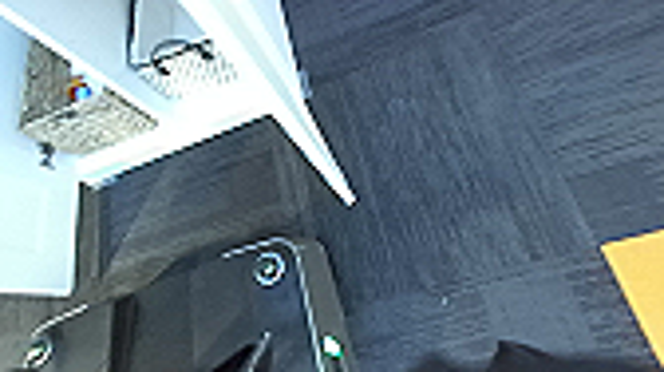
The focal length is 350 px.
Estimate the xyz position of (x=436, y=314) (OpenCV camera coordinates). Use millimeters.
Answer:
(251, 275, 755)

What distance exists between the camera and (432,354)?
73.1 cm

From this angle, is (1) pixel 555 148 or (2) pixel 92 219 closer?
(1) pixel 555 148

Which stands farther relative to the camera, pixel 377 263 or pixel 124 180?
pixel 124 180

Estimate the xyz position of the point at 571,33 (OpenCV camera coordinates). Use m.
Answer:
(0.631, -0.395, 0.869)

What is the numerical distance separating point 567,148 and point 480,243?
0.979 ft

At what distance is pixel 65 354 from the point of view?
2.267 ft

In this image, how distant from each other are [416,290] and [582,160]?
1.557 feet

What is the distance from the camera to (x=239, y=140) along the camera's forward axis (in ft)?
3.485

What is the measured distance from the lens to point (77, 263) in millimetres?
1087

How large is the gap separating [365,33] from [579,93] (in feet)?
1.924

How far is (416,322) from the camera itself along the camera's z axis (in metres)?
0.760

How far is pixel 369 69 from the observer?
1.006 metres

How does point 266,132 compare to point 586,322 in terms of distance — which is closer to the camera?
point 586,322

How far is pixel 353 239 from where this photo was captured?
0.861 m

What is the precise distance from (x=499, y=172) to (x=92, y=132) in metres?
1.150

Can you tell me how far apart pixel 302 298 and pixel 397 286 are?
0.992 ft

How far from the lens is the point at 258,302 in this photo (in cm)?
60.1

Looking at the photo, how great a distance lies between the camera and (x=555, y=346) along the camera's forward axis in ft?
2.227

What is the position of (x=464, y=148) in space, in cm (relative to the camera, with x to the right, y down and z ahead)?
(35.2, -10.1, 85.5)

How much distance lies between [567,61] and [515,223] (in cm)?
43.7
